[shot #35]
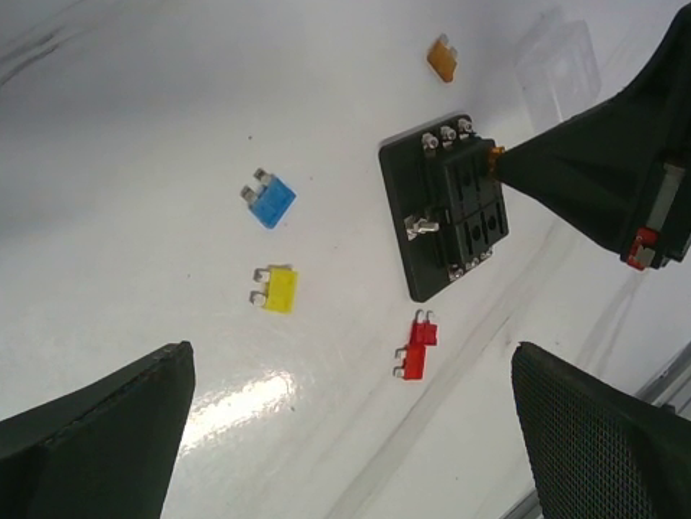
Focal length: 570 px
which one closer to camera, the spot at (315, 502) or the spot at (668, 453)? The spot at (668, 453).
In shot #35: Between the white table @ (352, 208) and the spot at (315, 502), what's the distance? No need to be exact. ~145 millimeters.
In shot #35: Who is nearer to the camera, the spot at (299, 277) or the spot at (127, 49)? The spot at (127, 49).
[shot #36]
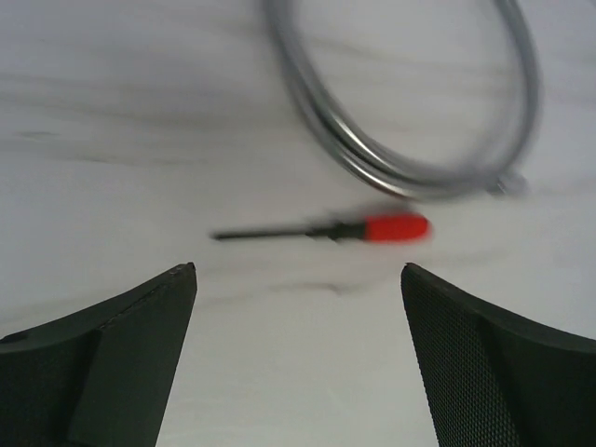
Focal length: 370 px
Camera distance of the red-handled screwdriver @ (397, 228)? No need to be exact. ~273 millimeters.
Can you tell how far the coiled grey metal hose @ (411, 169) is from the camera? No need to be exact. ~287 millimeters.
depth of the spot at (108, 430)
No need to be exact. ~87 millimeters.
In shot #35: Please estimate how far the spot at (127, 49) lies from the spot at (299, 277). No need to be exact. ~112 millimeters.
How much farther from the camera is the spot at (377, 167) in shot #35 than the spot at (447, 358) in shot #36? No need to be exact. 177 millimeters.
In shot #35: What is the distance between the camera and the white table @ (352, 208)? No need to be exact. ~270 millimeters.
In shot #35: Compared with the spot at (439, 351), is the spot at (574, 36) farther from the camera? Yes.
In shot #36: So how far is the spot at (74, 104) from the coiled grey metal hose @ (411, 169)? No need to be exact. ~234 millimeters.
